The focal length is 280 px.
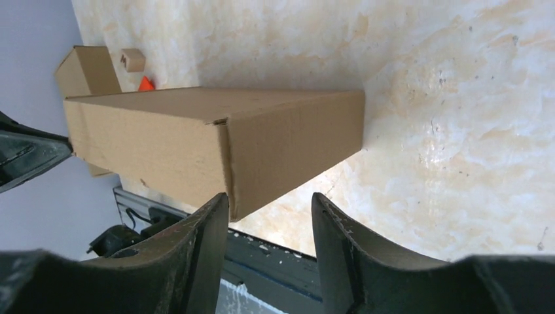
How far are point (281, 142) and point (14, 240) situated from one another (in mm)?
773

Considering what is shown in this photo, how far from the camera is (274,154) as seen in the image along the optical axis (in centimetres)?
18.3

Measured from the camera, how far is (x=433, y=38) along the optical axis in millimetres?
232

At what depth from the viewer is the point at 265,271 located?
0.458m

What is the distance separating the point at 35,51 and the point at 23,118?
0.154 m

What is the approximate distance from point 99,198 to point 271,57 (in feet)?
2.247

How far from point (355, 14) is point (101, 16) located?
551mm

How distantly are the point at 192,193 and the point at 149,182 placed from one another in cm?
5.5

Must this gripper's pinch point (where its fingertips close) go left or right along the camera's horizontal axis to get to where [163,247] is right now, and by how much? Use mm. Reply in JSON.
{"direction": "left", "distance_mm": 27}

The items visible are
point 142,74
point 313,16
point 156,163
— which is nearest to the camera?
point 156,163

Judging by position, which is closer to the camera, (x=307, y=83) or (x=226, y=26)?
(x=307, y=83)

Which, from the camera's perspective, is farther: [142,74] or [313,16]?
[142,74]

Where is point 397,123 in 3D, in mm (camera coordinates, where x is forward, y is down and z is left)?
(269, -34, -114)

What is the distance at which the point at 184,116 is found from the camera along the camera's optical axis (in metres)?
0.166

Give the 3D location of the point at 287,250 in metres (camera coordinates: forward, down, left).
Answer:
(0.415, 0.134, -0.015)

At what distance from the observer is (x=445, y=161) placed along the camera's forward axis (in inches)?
9.91

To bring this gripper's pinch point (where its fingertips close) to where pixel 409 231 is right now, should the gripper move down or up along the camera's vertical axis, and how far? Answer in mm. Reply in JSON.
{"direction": "down", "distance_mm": 55}

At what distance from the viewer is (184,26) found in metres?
0.419

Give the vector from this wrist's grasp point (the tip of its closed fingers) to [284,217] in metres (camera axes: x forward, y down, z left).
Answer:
(0.252, 0.062, -0.013)

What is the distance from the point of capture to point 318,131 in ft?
0.727

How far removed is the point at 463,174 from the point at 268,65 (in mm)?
237

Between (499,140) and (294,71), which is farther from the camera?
(294,71)

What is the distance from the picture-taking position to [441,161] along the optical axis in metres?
0.254

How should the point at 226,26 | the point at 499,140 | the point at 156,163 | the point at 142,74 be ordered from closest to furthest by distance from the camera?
the point at 156,163
the point at 499,140
the point at 226,26
the point at 142,74

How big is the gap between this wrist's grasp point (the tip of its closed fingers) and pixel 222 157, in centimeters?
3.4

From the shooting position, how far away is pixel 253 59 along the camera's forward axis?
1.168ft

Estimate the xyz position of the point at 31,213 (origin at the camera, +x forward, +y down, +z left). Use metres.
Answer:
(0.654, 0.128, 0.575)
